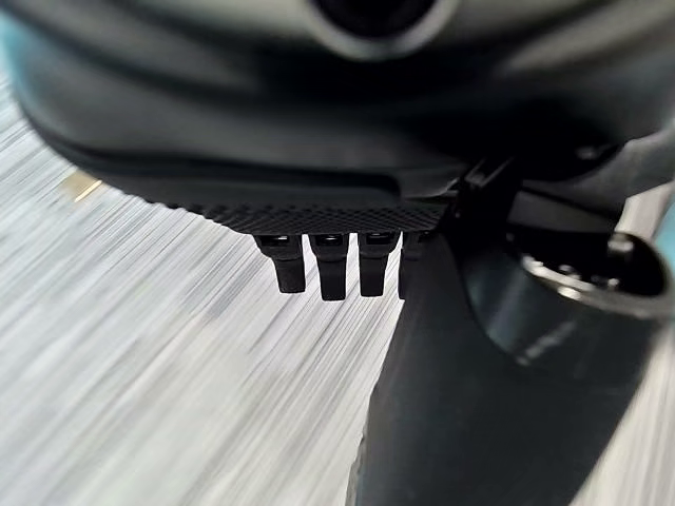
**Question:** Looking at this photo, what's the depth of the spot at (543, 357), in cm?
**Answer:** 4.9 cm

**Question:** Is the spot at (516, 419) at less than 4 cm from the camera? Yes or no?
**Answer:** No

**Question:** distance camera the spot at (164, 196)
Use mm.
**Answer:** 62 mm

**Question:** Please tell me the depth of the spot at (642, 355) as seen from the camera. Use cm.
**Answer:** 5.1 cm

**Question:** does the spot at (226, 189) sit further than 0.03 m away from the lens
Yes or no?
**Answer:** Yes

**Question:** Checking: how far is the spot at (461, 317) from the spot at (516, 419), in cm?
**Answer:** 2.0 cm

